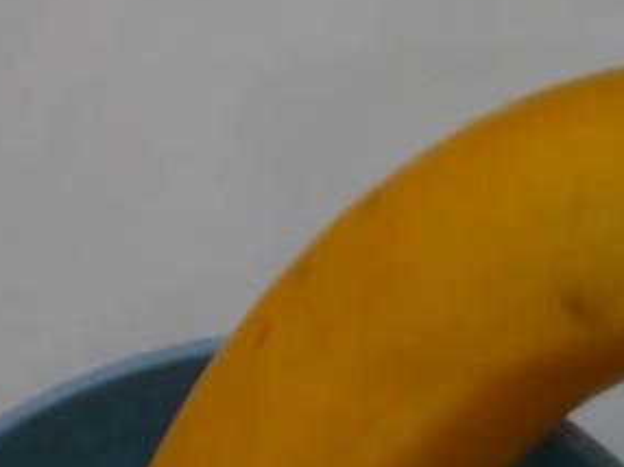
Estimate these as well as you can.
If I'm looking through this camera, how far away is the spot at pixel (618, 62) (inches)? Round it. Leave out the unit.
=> 13
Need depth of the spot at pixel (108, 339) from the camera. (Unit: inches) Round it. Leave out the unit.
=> 12
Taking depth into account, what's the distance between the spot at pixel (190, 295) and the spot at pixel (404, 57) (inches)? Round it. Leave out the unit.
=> 3
